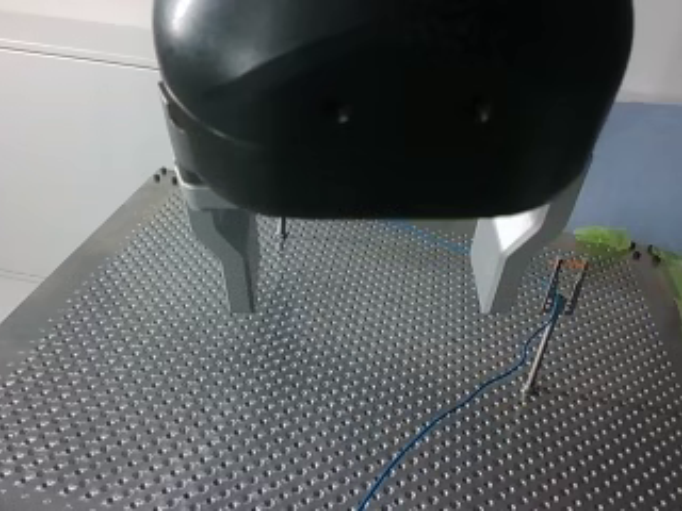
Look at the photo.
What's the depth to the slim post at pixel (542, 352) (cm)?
69.1 cm
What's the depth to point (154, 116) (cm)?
155.7 cm
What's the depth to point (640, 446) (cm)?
66.2 cm
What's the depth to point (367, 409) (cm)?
66.2 cm
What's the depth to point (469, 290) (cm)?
87.3 cm
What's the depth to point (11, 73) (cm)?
155.8 cm
